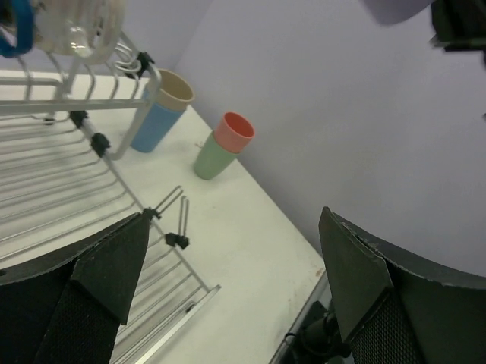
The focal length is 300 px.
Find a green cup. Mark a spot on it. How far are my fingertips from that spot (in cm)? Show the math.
Where the fingertips would meet: at (231, 233), depth ≈ 14.8 cm
Green cup: at (213, 158), depth ≈ 63.7 cm
Ahead = object depth − fingertip depth = 63.7 − 14.8 = 48.9 cm
Right of the fingertips ≈ -6.5 cm
Down from the fingertips ≈ -7.9 cm
Distance = √(ahead² + right² + down²) = √(48.9² + (-6.5)² + (-7.9)²) = 50.0 cm
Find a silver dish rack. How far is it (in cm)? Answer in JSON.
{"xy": [64, 191], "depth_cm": 46.1}
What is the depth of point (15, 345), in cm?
6.5
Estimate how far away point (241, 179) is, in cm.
77.6
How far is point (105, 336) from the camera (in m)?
0.103
